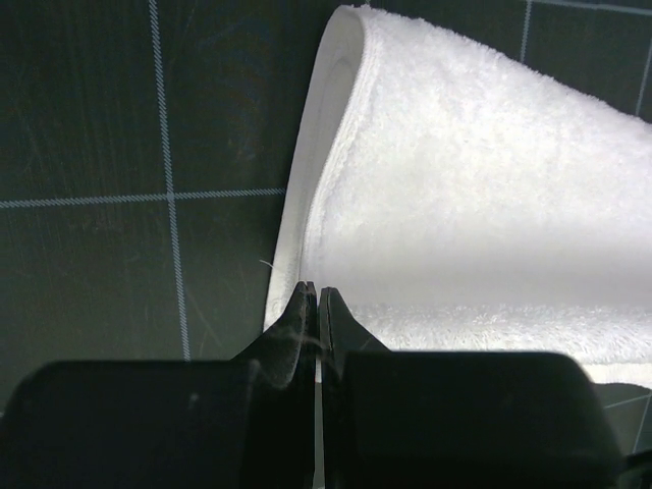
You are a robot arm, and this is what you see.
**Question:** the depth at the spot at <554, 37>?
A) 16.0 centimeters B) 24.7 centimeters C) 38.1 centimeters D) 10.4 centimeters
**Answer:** B

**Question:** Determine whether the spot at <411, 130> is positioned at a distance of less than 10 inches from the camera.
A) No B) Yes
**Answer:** B

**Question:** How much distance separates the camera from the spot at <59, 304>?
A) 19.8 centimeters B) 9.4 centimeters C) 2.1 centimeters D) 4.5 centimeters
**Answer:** A

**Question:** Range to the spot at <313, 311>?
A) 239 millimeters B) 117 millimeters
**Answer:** B

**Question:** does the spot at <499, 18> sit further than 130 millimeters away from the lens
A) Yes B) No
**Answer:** A

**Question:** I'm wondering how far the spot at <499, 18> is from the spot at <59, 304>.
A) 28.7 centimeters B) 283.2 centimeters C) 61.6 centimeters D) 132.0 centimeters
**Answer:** A

